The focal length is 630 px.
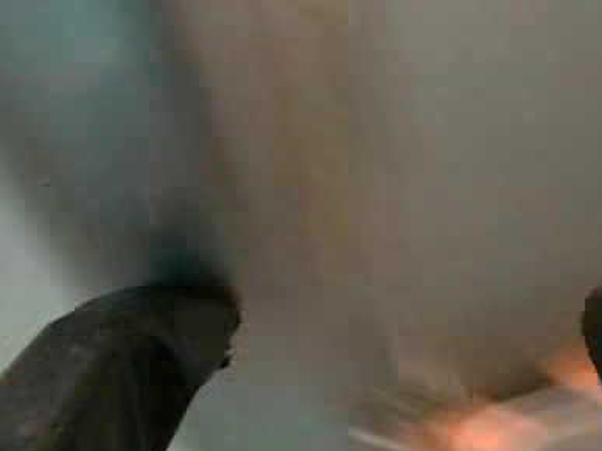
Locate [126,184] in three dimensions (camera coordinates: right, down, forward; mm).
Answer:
(-23, -6, 88)

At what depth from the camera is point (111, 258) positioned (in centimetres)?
8.9

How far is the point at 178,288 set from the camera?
78mm

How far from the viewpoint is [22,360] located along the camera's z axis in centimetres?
6.7

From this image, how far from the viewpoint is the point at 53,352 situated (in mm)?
65

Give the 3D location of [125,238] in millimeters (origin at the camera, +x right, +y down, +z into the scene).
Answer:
(-24, 2, 89)

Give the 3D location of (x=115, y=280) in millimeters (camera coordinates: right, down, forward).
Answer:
(-26, 8, 90)

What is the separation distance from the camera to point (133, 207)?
0.293 ft

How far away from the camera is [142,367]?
0.068 meters

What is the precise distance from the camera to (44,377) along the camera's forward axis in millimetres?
63

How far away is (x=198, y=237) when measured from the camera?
91mm

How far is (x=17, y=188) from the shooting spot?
0.085 metres
